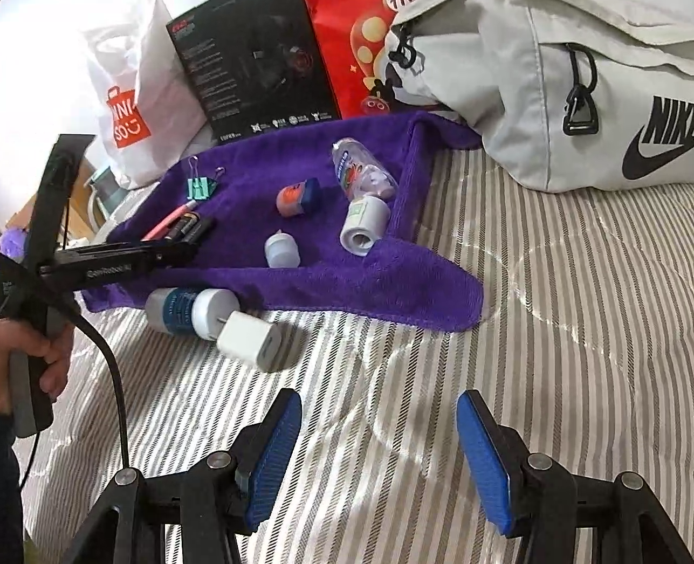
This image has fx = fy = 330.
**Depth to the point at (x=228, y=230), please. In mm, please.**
About 299 millimetres from the camera.

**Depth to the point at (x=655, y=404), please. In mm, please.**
About 109 millimetres from the camera.

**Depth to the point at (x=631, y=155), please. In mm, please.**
About 168 millimetres from the camera.

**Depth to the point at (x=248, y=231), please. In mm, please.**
About 285 millimetres from the camera.

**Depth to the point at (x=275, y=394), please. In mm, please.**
About 184 millimetres from the camera.

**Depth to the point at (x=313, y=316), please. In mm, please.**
About 211 millimetres from the camera.

